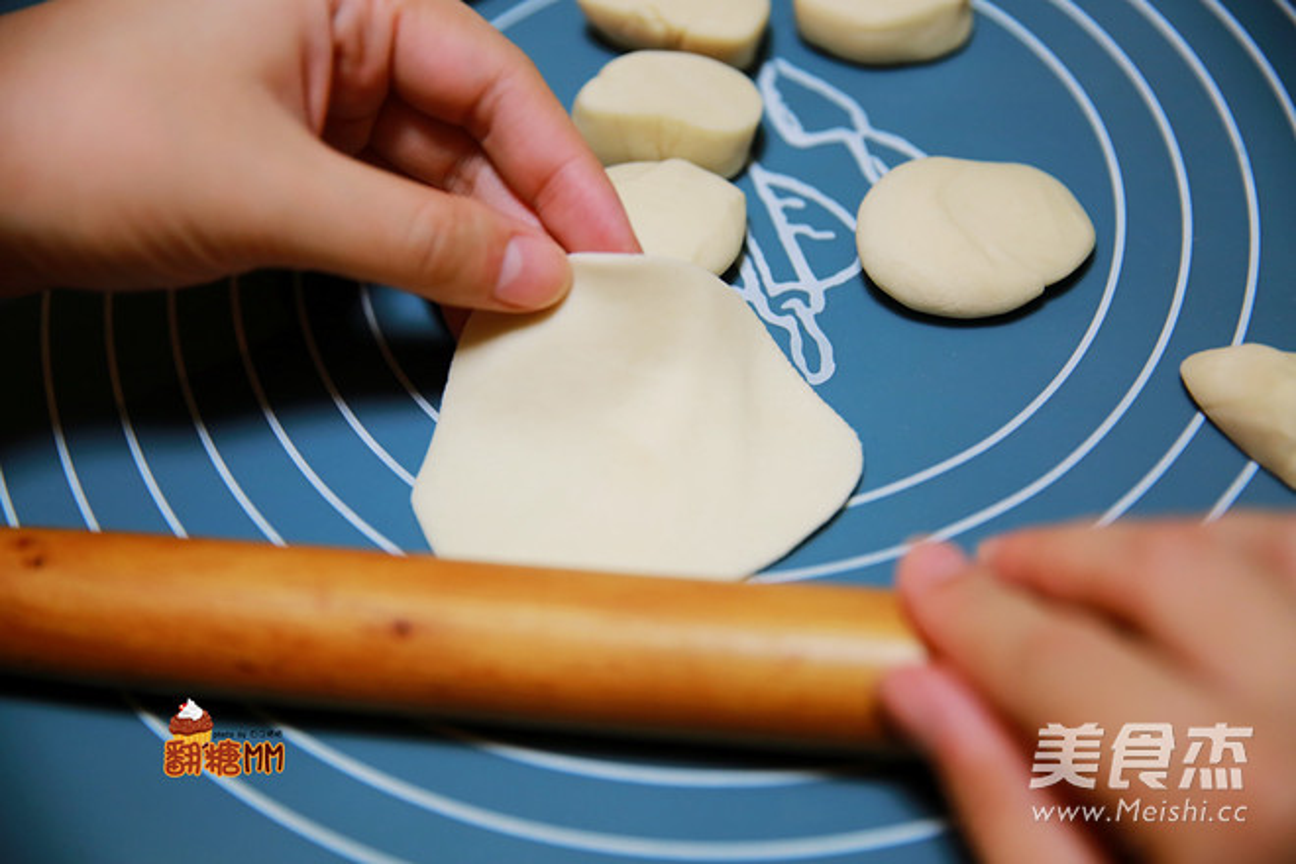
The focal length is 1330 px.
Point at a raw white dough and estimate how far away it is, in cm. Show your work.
Pixel: (631, 431)
Edge pixels: (434, 434), (855, 434)
Apparent span = 855 - 434 = 421 px
Physical span ≈ 8.7 cm
Depth = focal length * physical span / apparent span = 1330 * 8.7 / 421 = 27.5 cm
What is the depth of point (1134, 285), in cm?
31.0
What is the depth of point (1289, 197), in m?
0.321
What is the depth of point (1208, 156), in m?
0.330
